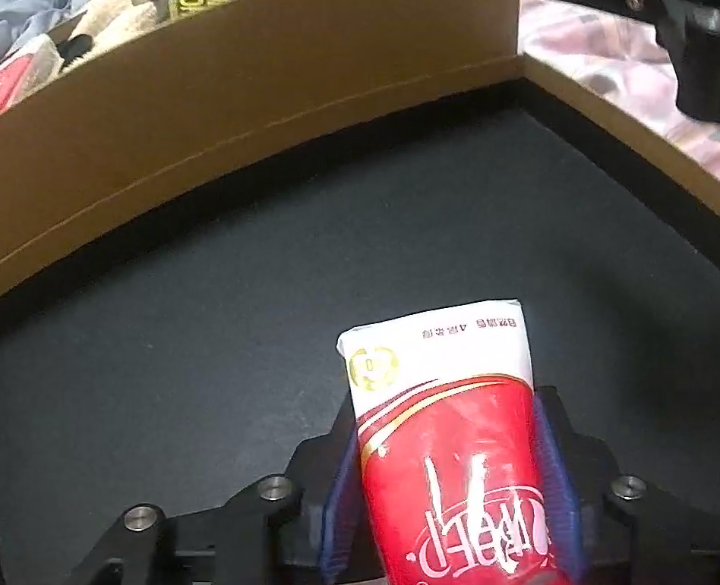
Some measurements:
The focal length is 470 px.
The camera sees the point at <661, 476> at a depth of 11 cm.
The Euclidean distance from the point at <170, 102> to the point at <588, 67> measures 25 cm.
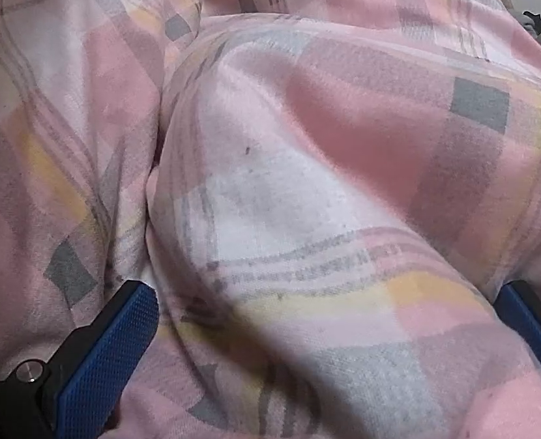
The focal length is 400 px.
The camera sees the point at <180, 335> at a depth of 9 cm.
The Euclidean distance from the point at <356, 106> to the point at <167, 121> measures 7 cm.
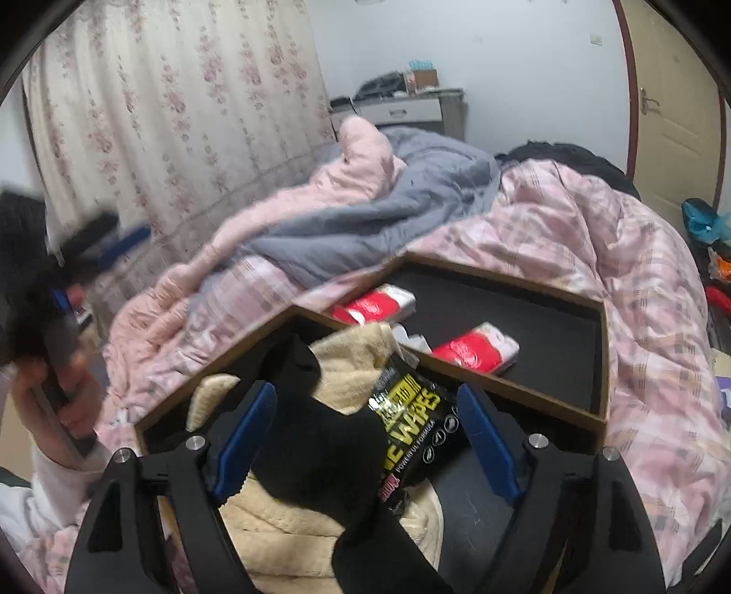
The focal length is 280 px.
The camera sees the point at <428, 283> at a depth of 40 cm.
The Euclidean distance from the point at <324, 73> to the point at <549, 336> measures 239 cm.
